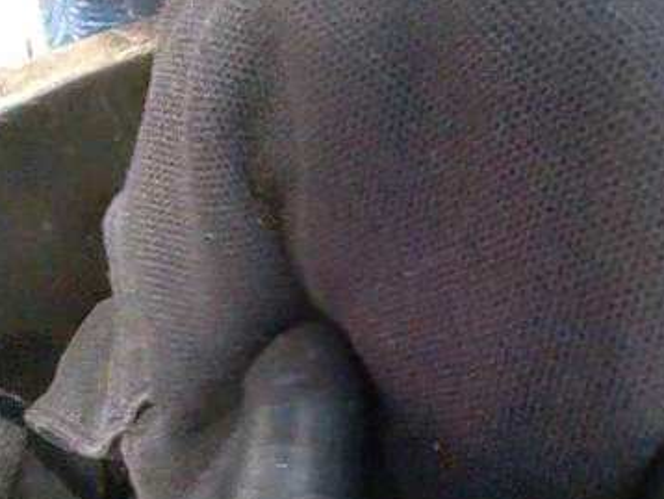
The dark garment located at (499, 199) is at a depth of 0.066 m.
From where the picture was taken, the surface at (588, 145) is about 0.061 m away.
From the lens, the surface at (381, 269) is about 0.076 m away.
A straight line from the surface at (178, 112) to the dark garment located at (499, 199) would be 0.042 m long.
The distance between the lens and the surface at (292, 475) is 0.064 m.
